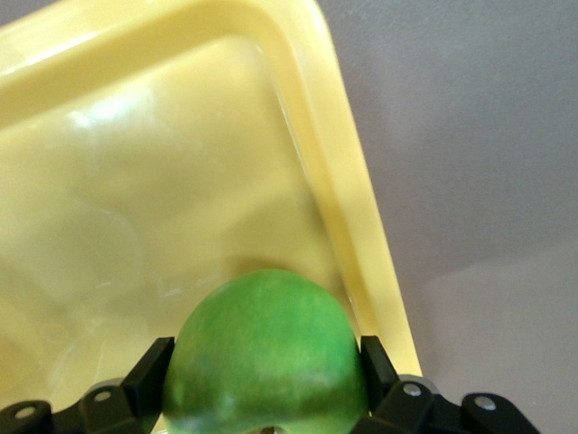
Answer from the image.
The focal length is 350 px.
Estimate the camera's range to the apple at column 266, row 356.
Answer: The apple at column 266, row 356 sits about 0.116 m away.
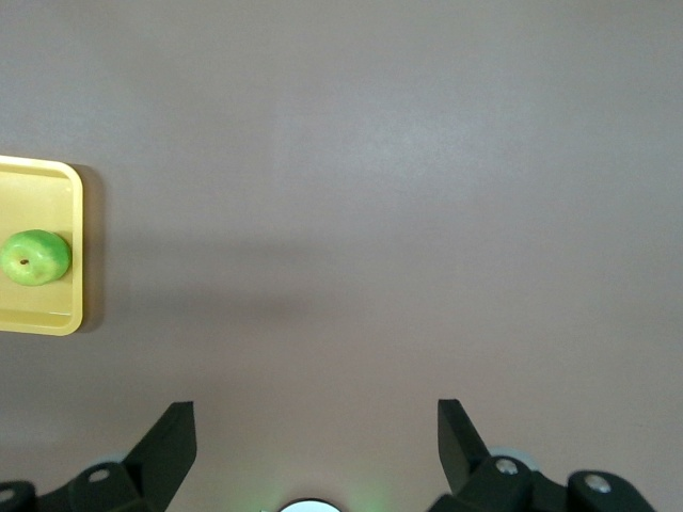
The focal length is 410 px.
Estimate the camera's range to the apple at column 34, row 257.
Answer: The apple at column 34, row 257 sits about 0.574 m away.
